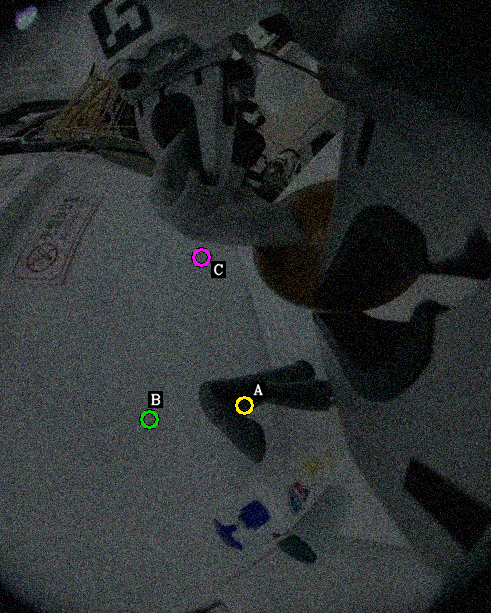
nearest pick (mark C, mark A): Mark A
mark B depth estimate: 0.171 meters
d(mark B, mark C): 0.322 meters
